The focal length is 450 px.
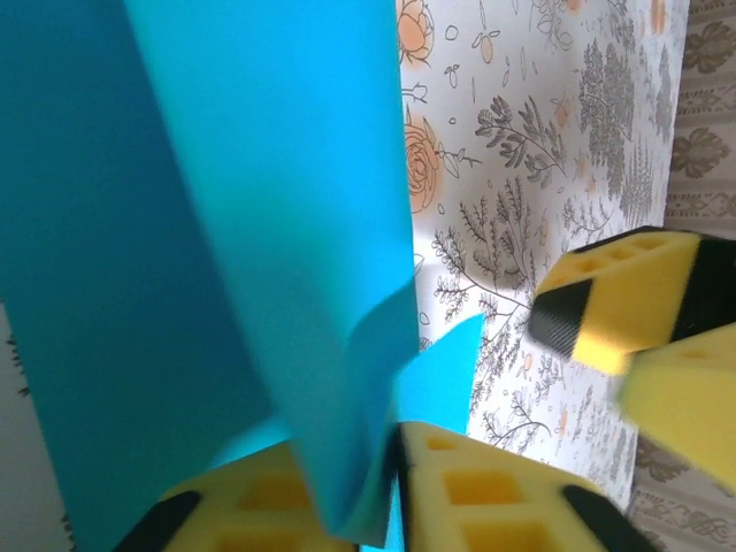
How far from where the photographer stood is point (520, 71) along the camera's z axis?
0.188m

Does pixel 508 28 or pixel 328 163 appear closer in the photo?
pixel 328 163

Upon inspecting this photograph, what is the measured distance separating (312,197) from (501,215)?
98 mm

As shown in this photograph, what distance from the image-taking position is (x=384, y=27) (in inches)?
4.67

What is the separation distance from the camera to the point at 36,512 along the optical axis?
6.8cm

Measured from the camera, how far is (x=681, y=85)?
0.608 metres

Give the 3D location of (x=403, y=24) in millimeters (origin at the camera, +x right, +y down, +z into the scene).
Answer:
(9, -71, 125)

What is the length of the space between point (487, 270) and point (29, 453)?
0.154 metres

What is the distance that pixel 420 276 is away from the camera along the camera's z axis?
0.144m

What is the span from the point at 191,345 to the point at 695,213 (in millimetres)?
695

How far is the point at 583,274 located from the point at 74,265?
14.0 centimetres

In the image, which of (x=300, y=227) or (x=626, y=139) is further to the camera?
(x=626, y=139)

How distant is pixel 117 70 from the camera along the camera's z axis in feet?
0.264

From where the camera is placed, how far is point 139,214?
0.086 metres

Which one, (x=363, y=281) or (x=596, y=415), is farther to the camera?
(x=596, y=415)

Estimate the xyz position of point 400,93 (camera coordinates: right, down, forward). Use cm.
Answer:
(0.8, -5.2, 12.8)

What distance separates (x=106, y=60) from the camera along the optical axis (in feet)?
0.258
